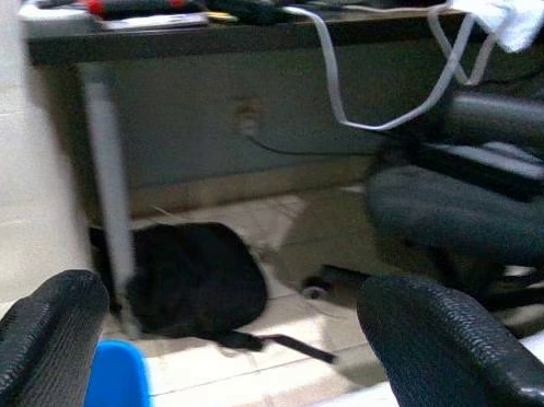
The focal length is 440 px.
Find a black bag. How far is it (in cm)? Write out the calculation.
Location: (186, 275)
Edge pixels: (226, 346), (241, 241)
Apparent size = √((241 − 226)² + (346 − 241)²) = 106 px
Actual size ≈ 24.3 cm
Depth = focal length × actual size / apparent size = 440 × 24.3 / 106 = 100.9 cm
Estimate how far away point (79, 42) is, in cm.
51.8
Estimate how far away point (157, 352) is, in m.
0.952
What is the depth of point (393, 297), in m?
0.090
